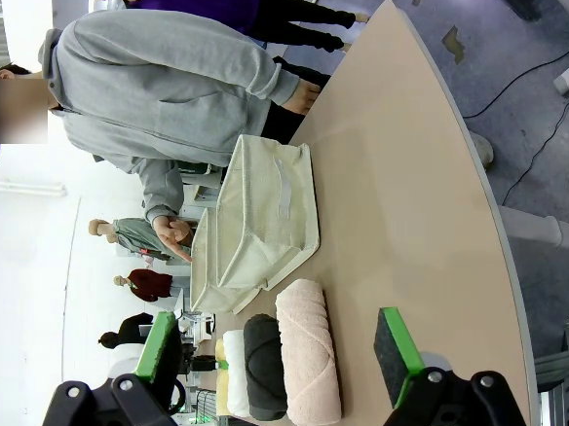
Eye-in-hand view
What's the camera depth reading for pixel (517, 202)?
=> 104.7cm or so.
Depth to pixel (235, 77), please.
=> 63.2cm or so.
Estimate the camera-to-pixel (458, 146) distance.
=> 32.1cm from the camera.
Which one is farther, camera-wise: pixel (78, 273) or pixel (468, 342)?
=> Pixel (78, 273) lies farther out.
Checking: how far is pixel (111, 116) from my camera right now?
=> Close to 69.0cm.
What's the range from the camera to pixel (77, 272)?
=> 408.7cm from the camera.
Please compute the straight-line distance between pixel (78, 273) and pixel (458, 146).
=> Close to 482.4cm.
